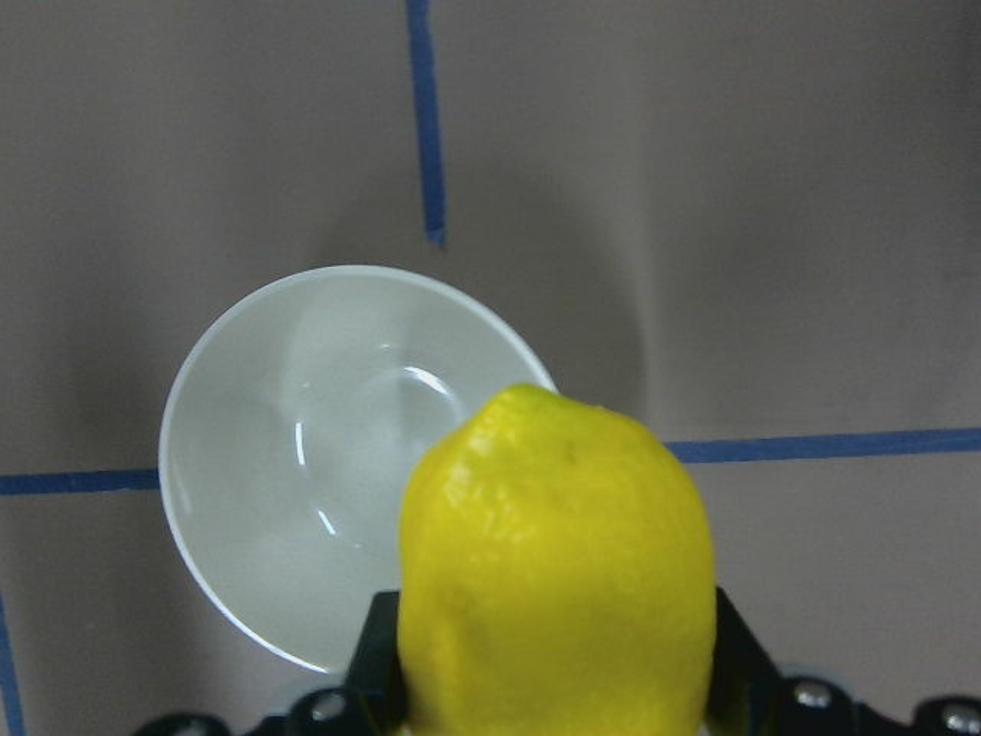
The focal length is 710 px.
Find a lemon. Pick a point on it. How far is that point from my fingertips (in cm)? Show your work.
Where the fingertips would meet: pixel (546, 624), depth ≈ 16.0 cm
Lemon: pixel (557, 606), depth ≈ 11.8 cm
Forward = object depth - fingertip depth = 11.8 - 16.0 = -4.2 cm
Right of the fingertips ≈ -0.1 cm
Down from the fingertips ≈ -1.8 cm
Straight-line distance = sqrt(forward^2 + right^2 + down^2) = sqrt((-4.2)^2 + (-0.1)^2 + (-1.8)^2) = 4.6 cm
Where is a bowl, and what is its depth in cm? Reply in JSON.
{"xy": [308, 402], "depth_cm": 32.2}
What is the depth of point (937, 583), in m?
0.307
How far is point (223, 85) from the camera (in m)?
0.311
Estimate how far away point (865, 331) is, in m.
0.296
